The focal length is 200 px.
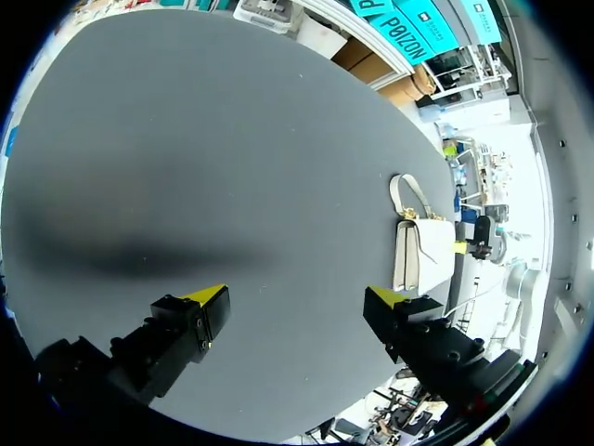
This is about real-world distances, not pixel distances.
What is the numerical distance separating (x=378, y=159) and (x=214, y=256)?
0.286 meters

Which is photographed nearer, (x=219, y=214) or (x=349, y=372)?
(x=219, y=214)

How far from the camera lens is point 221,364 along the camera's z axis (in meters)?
0.154

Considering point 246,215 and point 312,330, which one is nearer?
point 246,215

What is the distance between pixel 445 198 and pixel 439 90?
3.613 m

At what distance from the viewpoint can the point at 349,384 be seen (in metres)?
0.260

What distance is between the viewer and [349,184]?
25.6cm

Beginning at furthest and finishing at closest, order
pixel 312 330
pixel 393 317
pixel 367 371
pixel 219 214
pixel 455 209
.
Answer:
1. pixel 455 209
2. pixel 367 371
3. pixel 312 330
4. pixel 219 214
5. pixel 393 317

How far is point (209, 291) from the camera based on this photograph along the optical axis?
0.093m

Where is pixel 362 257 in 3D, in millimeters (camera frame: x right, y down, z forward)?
(94, 52, 266)

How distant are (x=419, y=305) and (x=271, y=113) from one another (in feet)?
0.719

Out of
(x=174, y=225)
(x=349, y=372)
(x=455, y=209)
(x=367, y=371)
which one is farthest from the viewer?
(x=455, y=209)

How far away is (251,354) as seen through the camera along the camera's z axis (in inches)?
6.83

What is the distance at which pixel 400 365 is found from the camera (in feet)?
1.235

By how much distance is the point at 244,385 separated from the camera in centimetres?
16.4

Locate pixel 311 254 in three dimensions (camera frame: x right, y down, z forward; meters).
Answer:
(0.016, 0.037, 0.218)

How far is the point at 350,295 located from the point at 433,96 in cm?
416.4

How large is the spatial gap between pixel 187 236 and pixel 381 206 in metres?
0.278

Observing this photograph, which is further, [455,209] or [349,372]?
[455,209]

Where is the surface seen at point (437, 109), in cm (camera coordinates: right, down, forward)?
(242.3, -192.3, 231.4)

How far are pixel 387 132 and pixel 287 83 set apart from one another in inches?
8.87

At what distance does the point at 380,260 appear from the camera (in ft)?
0.961

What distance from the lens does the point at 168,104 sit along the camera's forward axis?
0.135 m
